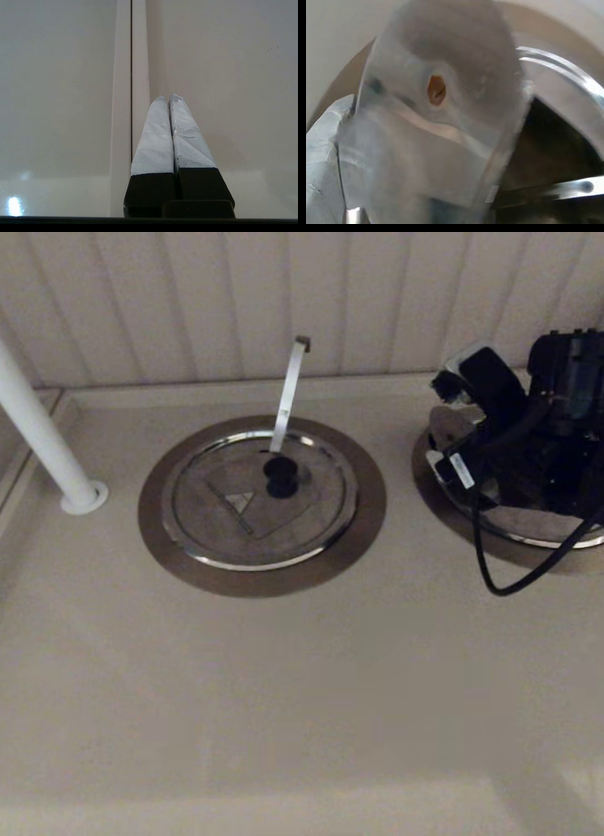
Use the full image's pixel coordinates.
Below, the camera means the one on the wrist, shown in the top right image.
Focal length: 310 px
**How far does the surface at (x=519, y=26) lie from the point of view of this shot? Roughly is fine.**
About 23 centimetres.

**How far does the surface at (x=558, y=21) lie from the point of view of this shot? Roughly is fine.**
About 25 centimetres.

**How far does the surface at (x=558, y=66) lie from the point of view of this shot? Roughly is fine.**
About 24 centimetres.

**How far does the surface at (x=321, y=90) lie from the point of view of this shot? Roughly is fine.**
About 16 centimetres.

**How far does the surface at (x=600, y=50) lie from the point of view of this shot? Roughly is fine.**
About 27 centimetres.

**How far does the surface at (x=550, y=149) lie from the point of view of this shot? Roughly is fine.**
About 22 centimetres.

